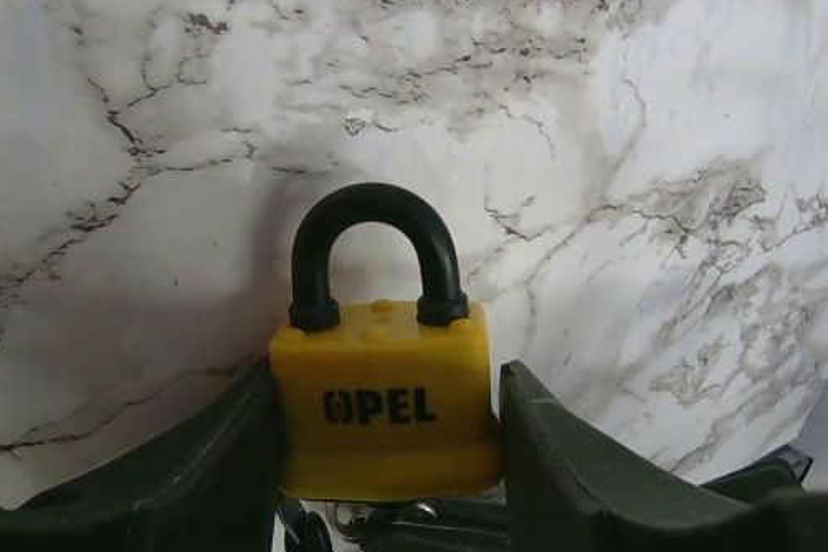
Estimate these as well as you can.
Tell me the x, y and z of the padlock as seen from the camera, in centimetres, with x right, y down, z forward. (-0.8, 1.7, 12.4)
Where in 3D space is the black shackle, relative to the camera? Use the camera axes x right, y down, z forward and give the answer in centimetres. (-0.7, -1.7, 12.3)
